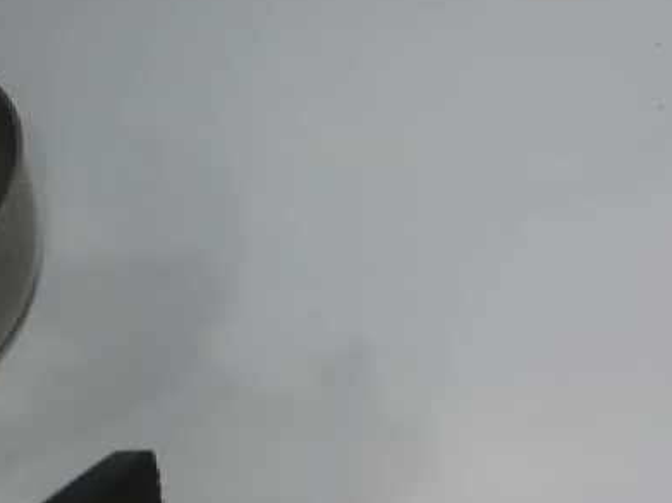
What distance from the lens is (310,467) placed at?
36.5 centimetres

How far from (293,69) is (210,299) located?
0.185m

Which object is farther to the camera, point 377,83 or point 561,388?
point 377,83

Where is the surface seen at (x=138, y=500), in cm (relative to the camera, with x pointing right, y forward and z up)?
(-2.5, 11.3, -3.1)

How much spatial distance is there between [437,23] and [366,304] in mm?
239

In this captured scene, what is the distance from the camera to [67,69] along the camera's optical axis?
0.567 meters

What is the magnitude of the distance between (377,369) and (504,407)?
0.060m

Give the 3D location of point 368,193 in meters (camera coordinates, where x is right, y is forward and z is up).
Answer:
(0.018, 0.474, 0.031)

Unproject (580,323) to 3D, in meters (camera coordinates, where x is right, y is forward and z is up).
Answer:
(0.114, 0.404, -0.034)

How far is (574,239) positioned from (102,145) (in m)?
0.268

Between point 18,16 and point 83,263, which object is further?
point 18,16

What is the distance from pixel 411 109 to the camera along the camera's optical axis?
20.45 inches

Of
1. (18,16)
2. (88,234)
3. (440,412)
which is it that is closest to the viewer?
(440,412)

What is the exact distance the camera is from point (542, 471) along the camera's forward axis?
0.355 m

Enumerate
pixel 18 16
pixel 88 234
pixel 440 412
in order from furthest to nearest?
pixel 18 16, pixel 88 234, pixel 440 412

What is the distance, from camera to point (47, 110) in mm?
540

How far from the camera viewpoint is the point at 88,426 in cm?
38.7

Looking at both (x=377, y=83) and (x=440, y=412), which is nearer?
(x=440, y=412)

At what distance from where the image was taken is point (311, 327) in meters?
0.416

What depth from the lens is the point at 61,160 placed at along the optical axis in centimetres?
50.9

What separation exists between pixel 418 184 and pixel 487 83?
0.317ft

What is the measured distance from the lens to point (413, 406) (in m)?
0.381

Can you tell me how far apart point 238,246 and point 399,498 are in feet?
0.536
